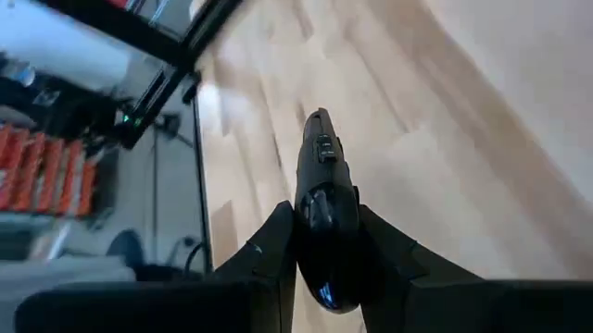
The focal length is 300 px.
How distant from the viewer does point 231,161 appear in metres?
0.364

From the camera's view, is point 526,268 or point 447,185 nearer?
point 526,268

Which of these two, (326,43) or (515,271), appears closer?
(515,271)

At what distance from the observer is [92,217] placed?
118.22 inches

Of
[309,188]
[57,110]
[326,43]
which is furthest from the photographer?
[57,110]

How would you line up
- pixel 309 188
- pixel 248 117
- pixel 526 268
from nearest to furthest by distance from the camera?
pixel 309 188 < pixel 526 268 < pixel 248 117

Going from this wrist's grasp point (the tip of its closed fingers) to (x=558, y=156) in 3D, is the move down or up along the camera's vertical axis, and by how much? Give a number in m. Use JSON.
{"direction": "up", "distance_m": 0.023}

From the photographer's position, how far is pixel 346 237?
0.077m

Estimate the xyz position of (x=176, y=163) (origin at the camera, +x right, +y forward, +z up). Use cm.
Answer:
(-88.0, 224.2, 2.4)

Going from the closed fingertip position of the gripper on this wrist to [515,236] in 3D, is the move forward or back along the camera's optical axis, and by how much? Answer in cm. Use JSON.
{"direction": "forward", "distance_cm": 4.4}

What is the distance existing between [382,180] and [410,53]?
0.097 meters

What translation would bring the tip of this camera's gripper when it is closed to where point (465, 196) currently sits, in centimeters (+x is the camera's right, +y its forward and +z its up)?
(8.9, 6.5, 0.1)

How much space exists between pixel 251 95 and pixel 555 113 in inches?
11.29

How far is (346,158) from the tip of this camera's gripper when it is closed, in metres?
0.139

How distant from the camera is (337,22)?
0.933 feet

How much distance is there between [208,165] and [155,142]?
2.509 m

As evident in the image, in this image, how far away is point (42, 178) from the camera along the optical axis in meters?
2.814

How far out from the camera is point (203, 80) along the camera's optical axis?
474 mm

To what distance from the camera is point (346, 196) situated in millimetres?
82

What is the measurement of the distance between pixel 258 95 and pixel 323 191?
290mm

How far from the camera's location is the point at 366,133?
9.19 inches

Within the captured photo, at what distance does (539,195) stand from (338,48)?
0.639 feet

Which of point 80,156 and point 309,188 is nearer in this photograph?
point 309,188

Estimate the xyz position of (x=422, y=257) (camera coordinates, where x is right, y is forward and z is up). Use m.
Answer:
(0.029, 0.066, -0.020)

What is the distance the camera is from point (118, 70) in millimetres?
3546

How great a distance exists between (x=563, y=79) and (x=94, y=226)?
3653 millimetres

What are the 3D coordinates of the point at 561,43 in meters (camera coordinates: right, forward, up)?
(0.141, 0.157, 0.065)
